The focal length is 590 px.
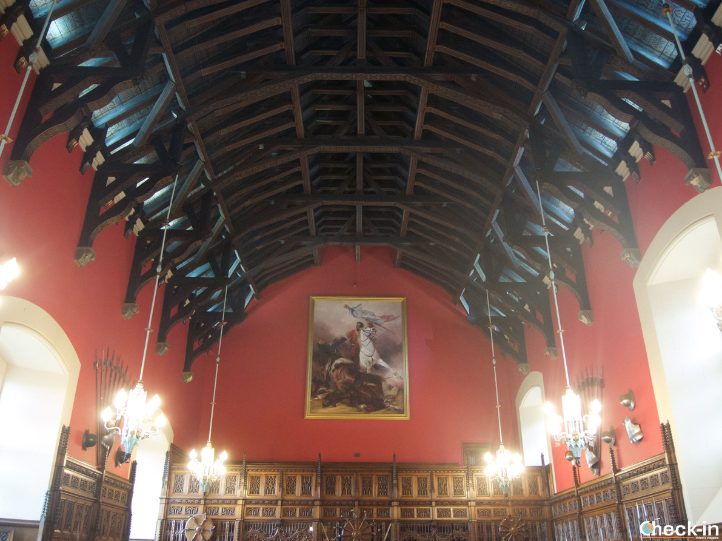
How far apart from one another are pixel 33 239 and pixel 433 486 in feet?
28.6

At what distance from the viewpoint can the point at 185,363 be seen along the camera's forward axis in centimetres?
1222

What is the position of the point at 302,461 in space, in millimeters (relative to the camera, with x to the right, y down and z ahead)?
(-1214, 3956, 12140)

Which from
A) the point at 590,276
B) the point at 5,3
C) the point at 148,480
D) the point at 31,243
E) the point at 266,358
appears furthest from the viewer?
the point at 266,358

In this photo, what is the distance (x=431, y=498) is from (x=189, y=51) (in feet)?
30.3

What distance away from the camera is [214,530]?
11.4m

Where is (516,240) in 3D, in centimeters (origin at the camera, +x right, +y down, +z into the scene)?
(239, -46, 904)

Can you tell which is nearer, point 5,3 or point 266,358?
point 5,3

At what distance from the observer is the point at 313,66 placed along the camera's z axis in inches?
328

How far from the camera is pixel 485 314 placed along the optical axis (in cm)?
1327

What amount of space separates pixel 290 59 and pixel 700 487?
7.36 m

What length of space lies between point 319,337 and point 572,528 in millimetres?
6706

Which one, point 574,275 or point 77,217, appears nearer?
point 77,217

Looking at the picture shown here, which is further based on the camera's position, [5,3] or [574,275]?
[574,275]

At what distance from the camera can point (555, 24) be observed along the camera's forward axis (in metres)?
6.53

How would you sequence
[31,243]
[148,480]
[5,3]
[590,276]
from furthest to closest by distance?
1. [148,480]
2. [590,276]
3. [31,243]
4. [5,3]

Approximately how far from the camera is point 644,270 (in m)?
7.51

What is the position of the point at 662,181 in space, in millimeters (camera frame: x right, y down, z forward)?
(3622, -1069, 7066)

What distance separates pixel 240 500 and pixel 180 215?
589cm

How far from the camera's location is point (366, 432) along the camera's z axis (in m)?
13.1

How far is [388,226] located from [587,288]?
5.73m

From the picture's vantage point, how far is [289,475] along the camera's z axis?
12.0 metres

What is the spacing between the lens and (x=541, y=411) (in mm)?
12736
